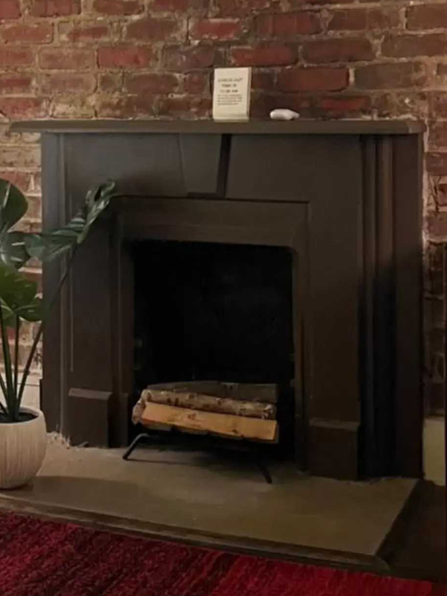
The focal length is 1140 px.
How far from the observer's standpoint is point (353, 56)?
314 centimetres

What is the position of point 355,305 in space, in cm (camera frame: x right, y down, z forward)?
(34, 1, 306)

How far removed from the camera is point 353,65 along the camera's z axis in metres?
3.14

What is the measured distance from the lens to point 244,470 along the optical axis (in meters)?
3.23

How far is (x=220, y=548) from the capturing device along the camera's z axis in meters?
2.70

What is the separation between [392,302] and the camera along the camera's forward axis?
3.10 metres

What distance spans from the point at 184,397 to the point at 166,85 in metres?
0.91

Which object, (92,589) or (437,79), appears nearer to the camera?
(92,589)

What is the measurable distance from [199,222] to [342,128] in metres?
0.50

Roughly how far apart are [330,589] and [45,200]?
145 cm

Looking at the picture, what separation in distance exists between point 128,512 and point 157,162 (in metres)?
0.96

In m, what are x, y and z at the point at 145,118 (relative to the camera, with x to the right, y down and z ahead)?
(-0.23, -0.52, 3.31)

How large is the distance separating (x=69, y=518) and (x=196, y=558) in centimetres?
39

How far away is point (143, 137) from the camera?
322cm

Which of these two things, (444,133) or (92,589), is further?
(444,133)

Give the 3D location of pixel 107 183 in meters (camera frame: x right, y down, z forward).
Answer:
(-0.33, -0.32, 3.22)

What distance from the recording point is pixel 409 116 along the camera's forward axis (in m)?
3.10

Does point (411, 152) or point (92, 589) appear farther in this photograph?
point (411, 152)

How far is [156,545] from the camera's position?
2722 mm

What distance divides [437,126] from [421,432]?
82 cm

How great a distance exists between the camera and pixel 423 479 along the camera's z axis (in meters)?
3.16
